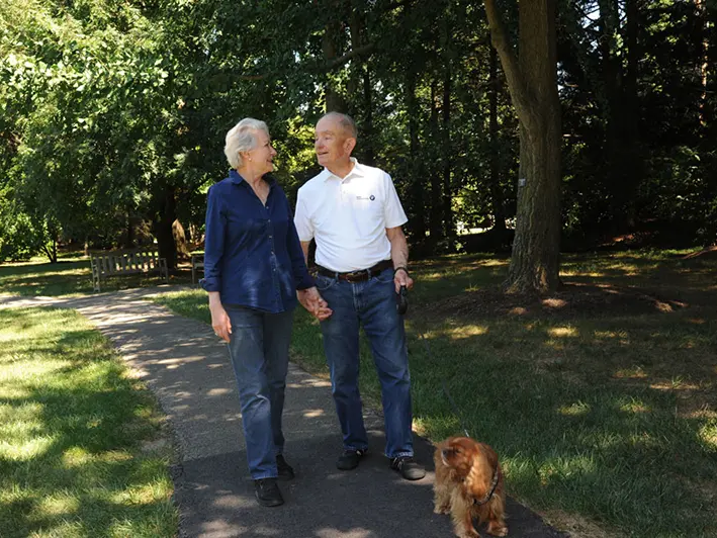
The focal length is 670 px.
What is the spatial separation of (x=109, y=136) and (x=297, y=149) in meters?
6.72

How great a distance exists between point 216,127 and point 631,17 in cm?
1179

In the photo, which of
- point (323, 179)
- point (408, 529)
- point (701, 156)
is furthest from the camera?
point (701, 156)

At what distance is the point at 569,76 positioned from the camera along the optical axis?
19.0 meters

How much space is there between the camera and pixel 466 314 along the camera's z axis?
893 centimetres

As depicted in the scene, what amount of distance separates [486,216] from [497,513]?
18.1m

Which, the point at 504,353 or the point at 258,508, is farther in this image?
the point at 504,353

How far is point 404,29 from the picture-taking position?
10.3 m

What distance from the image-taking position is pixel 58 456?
4.41 metres

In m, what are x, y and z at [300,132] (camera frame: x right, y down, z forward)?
(-1.95, -4.59, 22.49)

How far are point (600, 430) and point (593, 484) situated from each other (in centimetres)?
90

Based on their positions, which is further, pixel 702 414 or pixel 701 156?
pixel 701 156

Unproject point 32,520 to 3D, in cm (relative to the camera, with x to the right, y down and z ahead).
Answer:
(-171, 132, 347)

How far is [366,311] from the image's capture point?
3863mm

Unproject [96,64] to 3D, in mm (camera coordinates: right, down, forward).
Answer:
(-3348, -2617, 8467)

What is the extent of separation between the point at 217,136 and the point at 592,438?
1252cm

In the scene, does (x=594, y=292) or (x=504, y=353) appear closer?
(x=504, y=353)

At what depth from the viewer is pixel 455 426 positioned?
459 cm

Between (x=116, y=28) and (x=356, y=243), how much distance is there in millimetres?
14592

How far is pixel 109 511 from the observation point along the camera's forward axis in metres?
3.54

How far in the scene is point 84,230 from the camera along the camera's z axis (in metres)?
18.3

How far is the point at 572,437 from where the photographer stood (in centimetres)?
424

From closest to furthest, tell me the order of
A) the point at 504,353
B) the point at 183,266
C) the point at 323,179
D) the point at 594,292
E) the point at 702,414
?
the point at 323,179
the point at 702,414
the point at 504,353
the point at 594,292
the point at 183,266
